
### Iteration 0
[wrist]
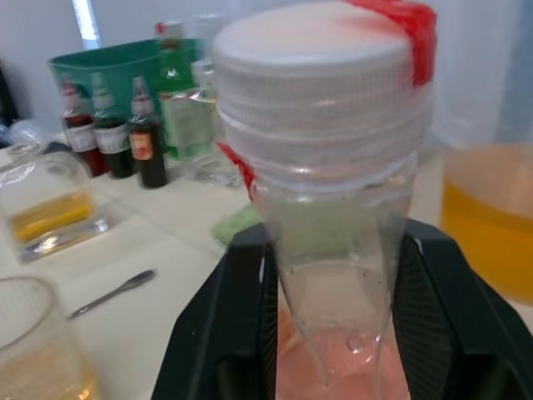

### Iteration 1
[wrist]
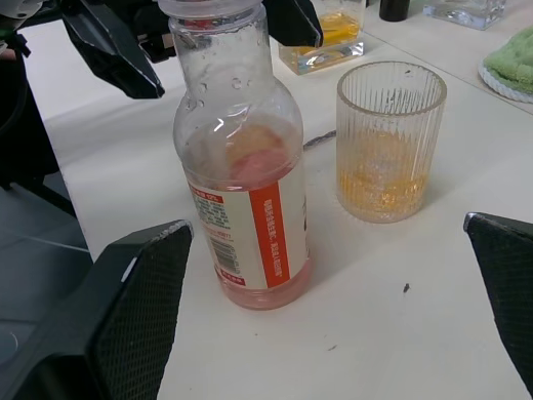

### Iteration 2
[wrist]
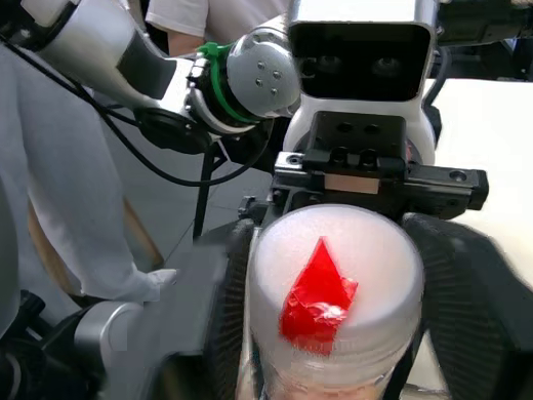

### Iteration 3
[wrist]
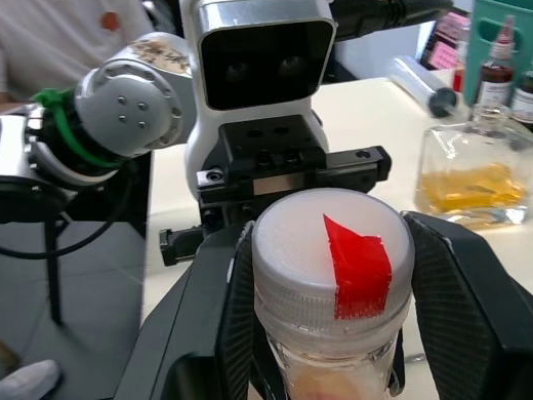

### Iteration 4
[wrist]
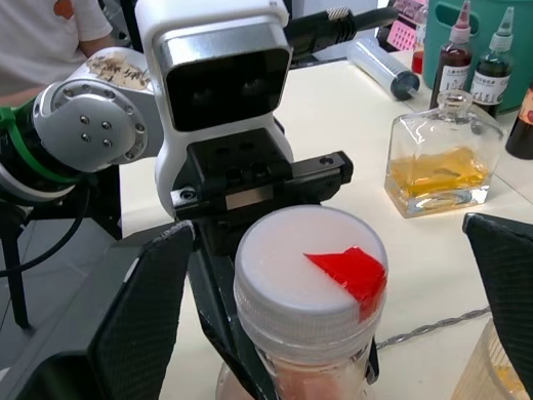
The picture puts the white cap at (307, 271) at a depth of 89 mm.
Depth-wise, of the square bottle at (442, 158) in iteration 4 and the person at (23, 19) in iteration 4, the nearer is the square bottle.
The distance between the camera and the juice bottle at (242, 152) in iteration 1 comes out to 172 mm.
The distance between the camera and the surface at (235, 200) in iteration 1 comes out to 185 mm.
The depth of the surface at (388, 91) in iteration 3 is 638 mm.
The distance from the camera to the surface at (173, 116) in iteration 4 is 135 mm.
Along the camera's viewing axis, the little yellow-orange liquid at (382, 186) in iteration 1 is 268 mm out.
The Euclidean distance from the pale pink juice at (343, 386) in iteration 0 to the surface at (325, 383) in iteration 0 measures 5 mm.
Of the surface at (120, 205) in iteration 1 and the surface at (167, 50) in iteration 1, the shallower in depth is the surface at (167, 50) in iteration 1.
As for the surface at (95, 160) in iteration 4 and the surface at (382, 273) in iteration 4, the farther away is the surface at (95, 160) in iteration 4.
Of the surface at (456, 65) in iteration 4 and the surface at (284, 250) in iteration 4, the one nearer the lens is the surface at (284, 250) in iteration 4.
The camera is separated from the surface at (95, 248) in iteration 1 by 294 mm.
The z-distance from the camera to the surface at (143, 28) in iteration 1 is 201 mm.
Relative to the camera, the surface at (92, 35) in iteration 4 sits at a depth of 967 mm.
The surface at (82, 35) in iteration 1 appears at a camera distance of 165 mm.
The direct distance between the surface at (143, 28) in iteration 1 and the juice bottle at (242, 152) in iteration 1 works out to 87 mm.
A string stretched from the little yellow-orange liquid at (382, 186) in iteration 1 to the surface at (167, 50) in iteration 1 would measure 158 mm.
